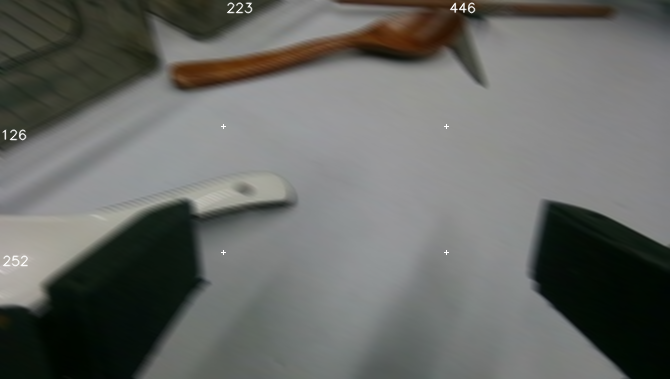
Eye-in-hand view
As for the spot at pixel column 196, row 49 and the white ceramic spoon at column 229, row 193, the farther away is the spot at pixel column 196, row 49.
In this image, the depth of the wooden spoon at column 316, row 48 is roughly 0.197 meters.
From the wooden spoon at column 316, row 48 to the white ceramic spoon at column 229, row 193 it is 0.111 meters.
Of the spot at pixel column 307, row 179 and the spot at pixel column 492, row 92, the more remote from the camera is the spot at pixel column 492, row 92.
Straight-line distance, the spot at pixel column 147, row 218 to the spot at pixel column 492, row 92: 0.205 meters.
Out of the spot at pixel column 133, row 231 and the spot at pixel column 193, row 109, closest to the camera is the spot at pixel column 133, row 231.
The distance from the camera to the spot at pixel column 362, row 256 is 0.133 meters.
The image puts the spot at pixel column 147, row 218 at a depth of 0.073 meters.
